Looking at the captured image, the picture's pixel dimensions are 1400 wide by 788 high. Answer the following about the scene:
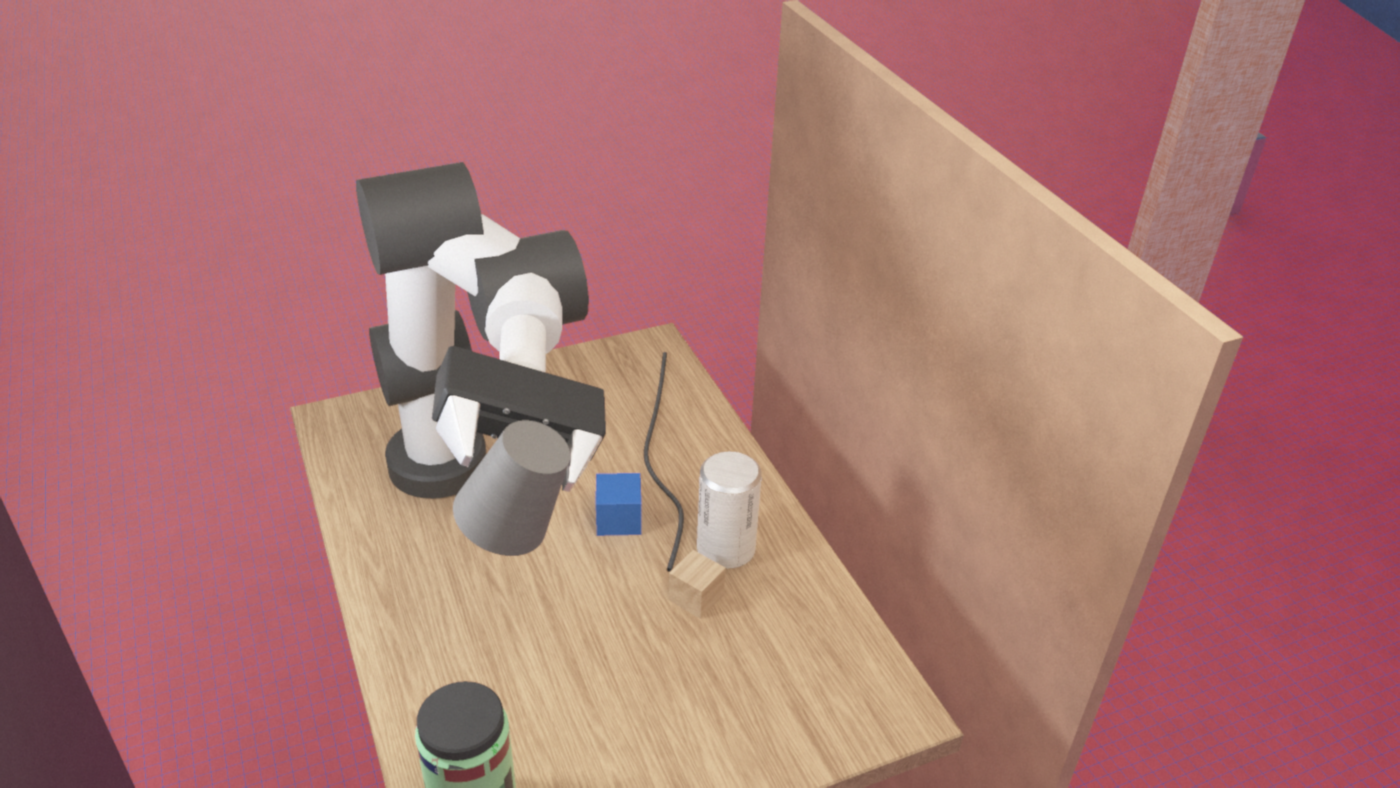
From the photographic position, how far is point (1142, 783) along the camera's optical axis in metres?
1.962

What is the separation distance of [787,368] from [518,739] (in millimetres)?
745

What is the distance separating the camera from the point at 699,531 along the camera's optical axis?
1.303 metres

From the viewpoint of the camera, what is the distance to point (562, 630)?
123.8cm

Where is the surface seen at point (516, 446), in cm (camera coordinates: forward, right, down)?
(90.5, -14.1, 4.0)

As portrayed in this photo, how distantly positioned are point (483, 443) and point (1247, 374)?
2.152 meters

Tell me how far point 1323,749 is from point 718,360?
148.2cm

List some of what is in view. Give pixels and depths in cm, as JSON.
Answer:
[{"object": "can", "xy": [728, 508], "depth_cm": 125.0}]

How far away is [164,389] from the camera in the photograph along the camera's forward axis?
2695 mm

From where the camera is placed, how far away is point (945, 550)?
4.584 ft

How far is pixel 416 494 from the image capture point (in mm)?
1379

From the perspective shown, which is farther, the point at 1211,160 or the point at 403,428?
the point at 1211,160

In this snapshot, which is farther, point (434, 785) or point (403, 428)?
point (403, 428)

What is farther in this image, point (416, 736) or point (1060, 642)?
point (1060, 642)

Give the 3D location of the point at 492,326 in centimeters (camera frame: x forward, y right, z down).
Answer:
(107.9, -18.9, -6.2)

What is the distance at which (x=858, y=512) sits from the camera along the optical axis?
159.4 cm

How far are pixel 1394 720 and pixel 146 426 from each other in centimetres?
254.0

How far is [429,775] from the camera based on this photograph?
0.981 metres
